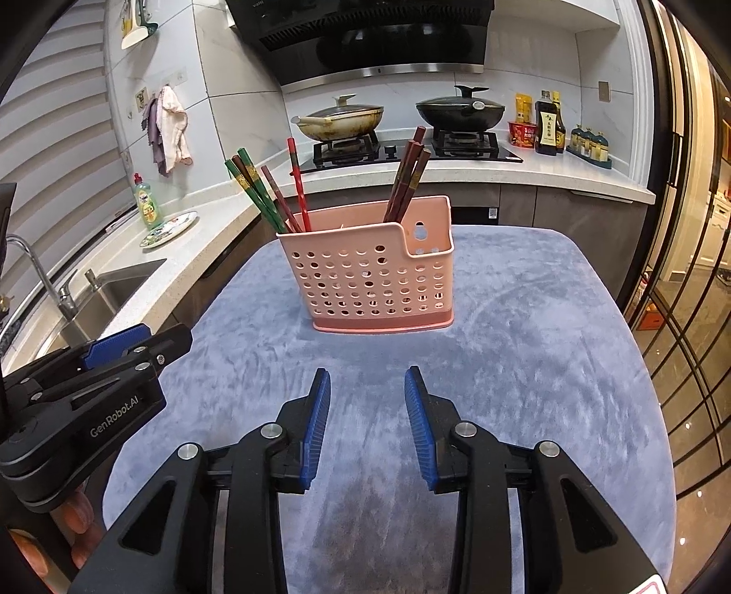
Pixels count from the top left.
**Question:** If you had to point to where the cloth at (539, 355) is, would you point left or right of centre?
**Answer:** right

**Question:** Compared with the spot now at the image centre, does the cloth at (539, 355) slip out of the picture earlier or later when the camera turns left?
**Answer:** earlier

